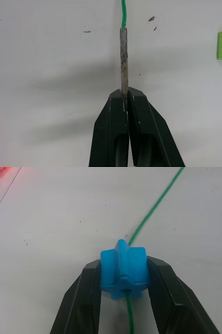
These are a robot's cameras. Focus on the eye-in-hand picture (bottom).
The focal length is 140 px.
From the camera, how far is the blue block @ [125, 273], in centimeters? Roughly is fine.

Close to 8 centimeters.

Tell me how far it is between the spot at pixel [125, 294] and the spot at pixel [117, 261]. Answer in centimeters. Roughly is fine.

approx 3 centimeters

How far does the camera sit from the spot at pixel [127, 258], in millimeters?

The spot at pixel [127, 258] sits about 85 millimeters away.

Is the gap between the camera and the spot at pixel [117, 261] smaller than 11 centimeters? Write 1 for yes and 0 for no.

1

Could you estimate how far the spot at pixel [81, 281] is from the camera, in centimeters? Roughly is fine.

Depth: 7 centimeters.

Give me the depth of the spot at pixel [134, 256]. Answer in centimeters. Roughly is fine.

9 centimeters, roughly.

